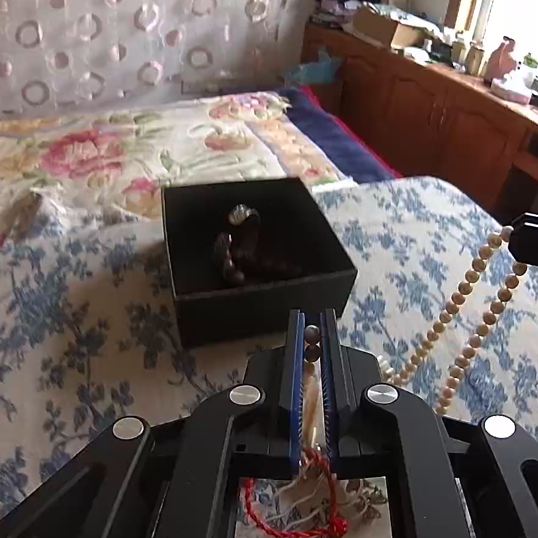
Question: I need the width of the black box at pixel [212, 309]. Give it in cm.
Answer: I'd put it at 14.2 centimetres.

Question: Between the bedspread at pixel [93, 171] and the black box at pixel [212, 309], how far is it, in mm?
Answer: It comes to 857 millimetres.

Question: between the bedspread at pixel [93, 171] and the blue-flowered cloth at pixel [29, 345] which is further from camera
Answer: It's the bedspread.

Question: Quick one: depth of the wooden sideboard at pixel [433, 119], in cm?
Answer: I'd estimate 150.4 centimetres.

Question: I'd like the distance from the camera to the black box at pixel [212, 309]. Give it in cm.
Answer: 22.8 centimetres, roughly.

